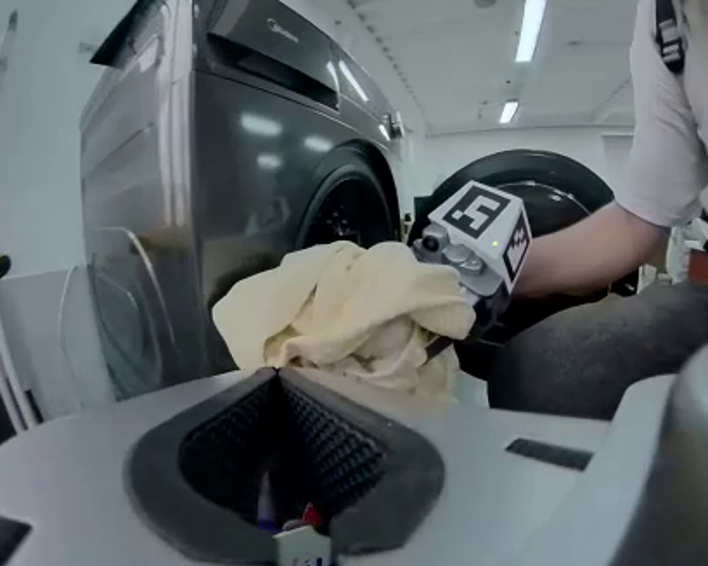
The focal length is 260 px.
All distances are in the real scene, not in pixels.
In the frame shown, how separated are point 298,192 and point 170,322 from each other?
169 millimetres

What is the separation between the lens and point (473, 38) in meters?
2.209

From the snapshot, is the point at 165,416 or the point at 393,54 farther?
the point at 393,54

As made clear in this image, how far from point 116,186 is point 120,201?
23mm

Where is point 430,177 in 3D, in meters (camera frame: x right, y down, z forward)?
(1.683, -2.167, 5.342)

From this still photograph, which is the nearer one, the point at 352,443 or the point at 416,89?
the point at 352,443

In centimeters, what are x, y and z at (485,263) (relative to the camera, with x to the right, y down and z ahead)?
(12.3, -1.5, 24.3)

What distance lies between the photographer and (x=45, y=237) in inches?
14.02

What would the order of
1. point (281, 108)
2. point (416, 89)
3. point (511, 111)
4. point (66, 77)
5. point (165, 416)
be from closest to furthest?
point (165, 416)
point (281, 108)
point (66, 77)
point (416, 89)
point (511, 111)

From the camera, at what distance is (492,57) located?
2.561 m

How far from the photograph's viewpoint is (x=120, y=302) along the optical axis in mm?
261

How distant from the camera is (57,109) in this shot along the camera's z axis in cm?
31.0

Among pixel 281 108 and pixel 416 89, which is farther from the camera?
pixel 416 89

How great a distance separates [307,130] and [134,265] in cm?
23.0

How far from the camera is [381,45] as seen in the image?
234.8cm

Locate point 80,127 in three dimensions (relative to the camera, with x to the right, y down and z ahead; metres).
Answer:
(-0.535, -0.305, 0.279)

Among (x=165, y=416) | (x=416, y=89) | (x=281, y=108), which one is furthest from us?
(x=416, y=89)

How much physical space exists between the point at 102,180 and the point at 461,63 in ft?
13.469

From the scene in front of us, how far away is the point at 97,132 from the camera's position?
22.1 centimetres

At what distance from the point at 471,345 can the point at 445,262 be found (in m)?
0.337

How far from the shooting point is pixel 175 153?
13.5cm

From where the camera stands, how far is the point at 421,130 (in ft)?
15.728

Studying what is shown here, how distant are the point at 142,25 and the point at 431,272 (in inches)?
13.97
